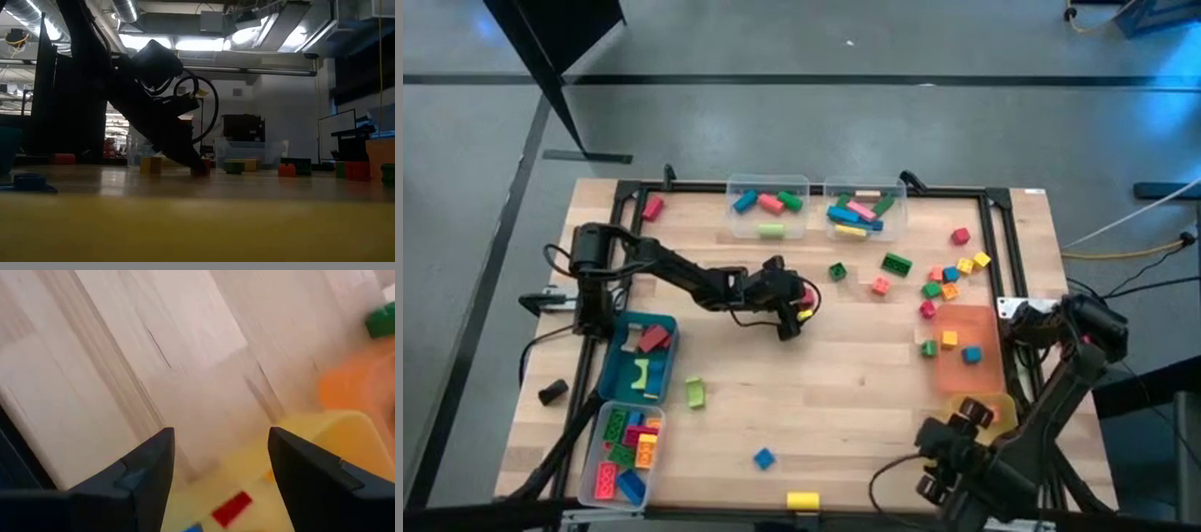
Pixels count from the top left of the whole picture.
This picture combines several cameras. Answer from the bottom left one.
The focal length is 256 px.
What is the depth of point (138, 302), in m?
0.199
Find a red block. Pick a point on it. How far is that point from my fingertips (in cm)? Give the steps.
Where the fingertips would meet: pixel (226, 439), depth ≈ 10.9 cm
Red block: pixel (232, 507), depth ≈ 19.6 cm
Forward = object depth − fingertip depth = 19.6 − 10.9 = 8.7 cm
Right of the fingertips ≈ 1.3 cm
Down from the fingertips ≈ 6.7 cm
Distance = √(forward² + right² + down²) = √(8.7² + 1.3² + 6.7²) = 11.1 cm
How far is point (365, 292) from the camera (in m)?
0.234
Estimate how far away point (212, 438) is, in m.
0.213
